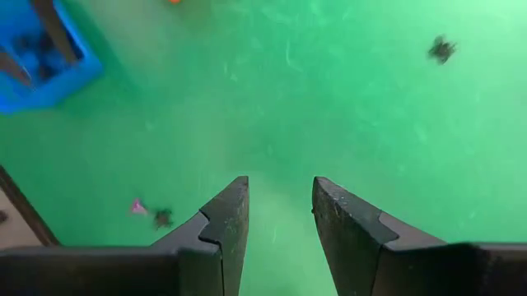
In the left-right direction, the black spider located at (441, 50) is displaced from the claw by 21.8 cm right.
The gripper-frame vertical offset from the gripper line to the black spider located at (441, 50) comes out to 5.4 cm up.
